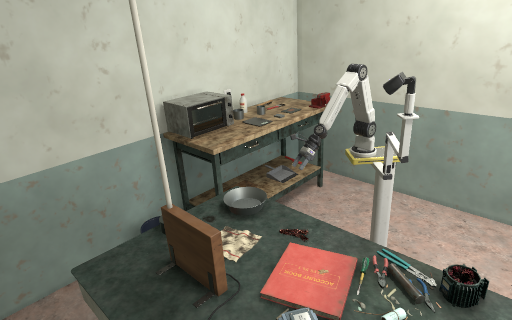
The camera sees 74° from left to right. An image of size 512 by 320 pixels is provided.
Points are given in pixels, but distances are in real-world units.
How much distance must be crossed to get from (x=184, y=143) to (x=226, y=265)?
1443mm

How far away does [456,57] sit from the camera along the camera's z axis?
273.5 centimetres

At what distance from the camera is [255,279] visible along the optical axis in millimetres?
1255

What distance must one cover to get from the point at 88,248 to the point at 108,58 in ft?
4.598

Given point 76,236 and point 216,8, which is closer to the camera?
point 76,236

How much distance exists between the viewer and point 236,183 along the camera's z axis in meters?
3.327

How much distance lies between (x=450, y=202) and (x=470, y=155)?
19.48 inches

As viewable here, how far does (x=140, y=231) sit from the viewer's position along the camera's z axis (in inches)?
103.67

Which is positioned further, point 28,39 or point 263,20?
point 263,20

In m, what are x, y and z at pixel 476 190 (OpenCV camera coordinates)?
(1.906, 0.264, 2.950)

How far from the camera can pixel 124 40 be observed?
7.865 feet

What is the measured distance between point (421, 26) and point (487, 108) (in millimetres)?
849

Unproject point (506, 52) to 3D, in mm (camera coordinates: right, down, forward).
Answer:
(1838, -789, 2504)

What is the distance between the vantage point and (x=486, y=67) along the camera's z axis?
261.8 cm

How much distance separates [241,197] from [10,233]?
1.545m

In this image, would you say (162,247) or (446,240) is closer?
(162,247)

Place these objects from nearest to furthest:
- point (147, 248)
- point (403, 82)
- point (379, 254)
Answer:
point (403, 82), point (379, 254), point (147, 248)

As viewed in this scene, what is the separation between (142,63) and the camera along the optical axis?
106.6 cm

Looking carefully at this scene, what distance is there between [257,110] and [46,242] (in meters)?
1.939

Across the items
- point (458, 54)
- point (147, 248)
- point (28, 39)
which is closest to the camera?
point (147, 248)

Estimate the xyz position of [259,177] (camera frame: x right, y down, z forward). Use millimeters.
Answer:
(35, 175, 3419)

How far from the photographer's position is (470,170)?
2.932 m

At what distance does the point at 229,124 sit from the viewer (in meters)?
2.815
